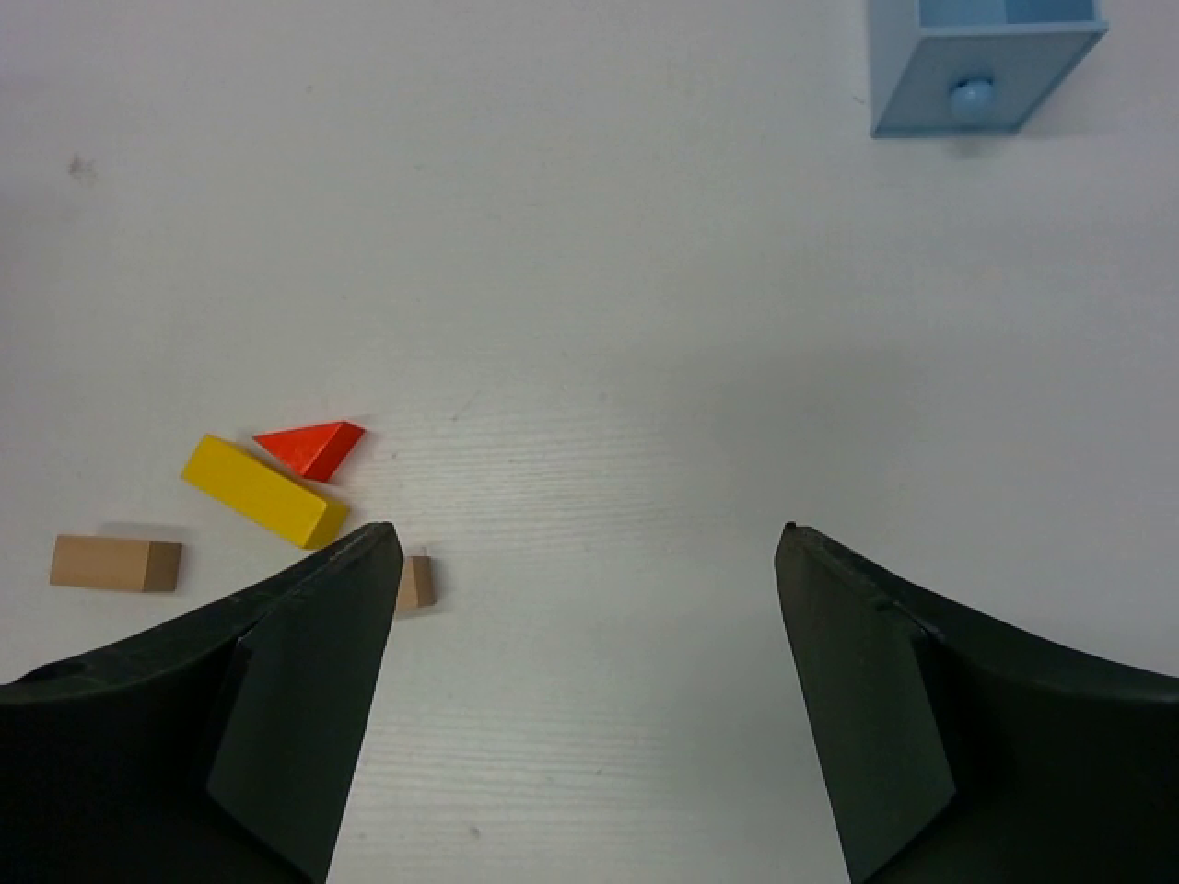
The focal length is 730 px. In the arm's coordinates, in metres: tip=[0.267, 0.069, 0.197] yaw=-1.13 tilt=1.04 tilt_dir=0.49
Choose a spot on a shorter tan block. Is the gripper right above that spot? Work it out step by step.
Shorter tan block: pixel (96, 562)
Spot straight below the gripper: (627, 557)
Offset right in the image ≈ -0.254 m
Offset up in the image ≈ -0.003 m
Image right, in the arm's axes = (cos(yaw), sin(yaw)) = (cos(-1.13), sin(-1.13)) = (0.427, -0.904)
Image up, in the arm's axes = (-sin(yaw), cos(yaw)) = (0.904, 0.427)
Move = offset right · image right + offset up · image up = -0.254 · (0.427, -0.904) + (-0.003) · (0.904, 0.427) = (-0.111, 0.228) m
Target = tip + move = (0.267, 0.069) + (-0.111, 0.228) = (0.156, 0.297) m
Distance to move = √((-0.111)² + 0.228²) = 0.254 m
Lined up (within 0.02 m)? 0.254 ≥ 0.02, so no
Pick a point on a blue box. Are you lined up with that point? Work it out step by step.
Blue box: pixel (960, 65)
Spot straight below the gripper: (627, 557)
Offset right in the image ≈ 0.151 m
Offset up in the image ≈ 0.210 m
Image right, in the arm's axes = (cos(yaw), sin(yaw)) = (cos(-1.13), sin(-1.13)) = (0.427, -0.904)
Image up, in the arm's axes = (-sin(yaw), cos(yaw)) = (0.904, 0.427)
Move = offset right · image right + offset up · image up = 0.151 · (0.427, -0.904) + 0.210 · (0.904, 0.427) = (0.254, -0.047) m
Target = tip + move = (0.267, 0.069) + (0.254, -0.047) = (0.521, 0.022) m
Distance to move = √(0.254² + (-0.047)²) = 0.258 m
Lined up (within 0.02 m)? 0.258 ≥ 0.02, so no
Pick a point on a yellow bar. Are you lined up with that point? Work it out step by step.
Yellow bar: pixel (223, 470)
Spot straight below the gripper: (627, 557)
Offset right in the image ≈ -0.192 m
Offset up in the image ≈ 0.041 m
Image right, in the arm's axes = (cos(yaw), sin(yaw)) = (cos(-1.13), sin(-1.13)) = (0.427, -0.904)
Image up, in the arm's axes = (-sin(yaw), cos(yaw)) = (0.904, 0.427)
Move = offset right · image right + offset up · image up = -0.192 · (0.427, -0.904) + 0.041 · (0.904, 0.427) = (-0.045, 0.191) m
Target = tip + move = (0.267, 0.069) + (-0.045, 0.191) = (0.222, 0.260) m
Distance to move = √((-0.045)² + 0.191²) = 0.196 m
Lined up (within 0.02 m)? 0.196 ≥ 0.02, so no
